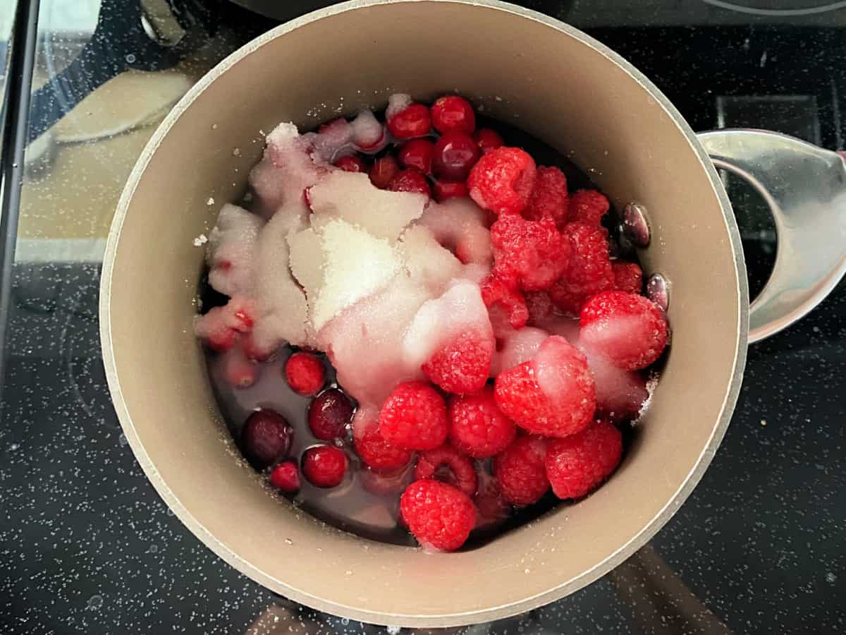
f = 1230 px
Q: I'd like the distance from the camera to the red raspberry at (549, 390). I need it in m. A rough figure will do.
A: 0.31 m
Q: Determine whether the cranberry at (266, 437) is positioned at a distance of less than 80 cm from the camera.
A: yes
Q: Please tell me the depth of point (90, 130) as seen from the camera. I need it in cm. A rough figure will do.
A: 37 cm
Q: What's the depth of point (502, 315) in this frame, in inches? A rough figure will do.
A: 13 in
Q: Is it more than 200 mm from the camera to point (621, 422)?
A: yes
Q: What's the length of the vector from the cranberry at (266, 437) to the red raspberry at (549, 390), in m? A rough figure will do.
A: 0.08 m
